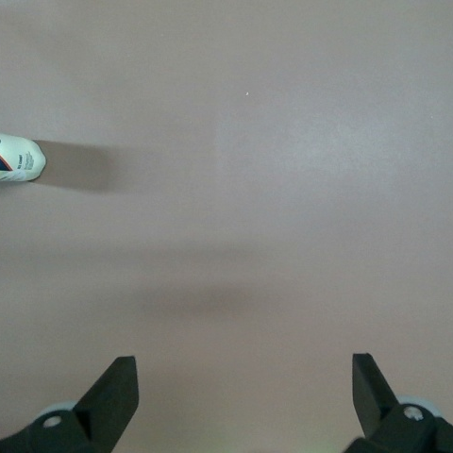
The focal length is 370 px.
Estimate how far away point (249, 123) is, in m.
0.623
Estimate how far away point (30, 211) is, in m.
0.645
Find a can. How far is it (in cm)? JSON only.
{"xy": [5, 159], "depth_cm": 52.7}
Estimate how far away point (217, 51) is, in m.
0.610
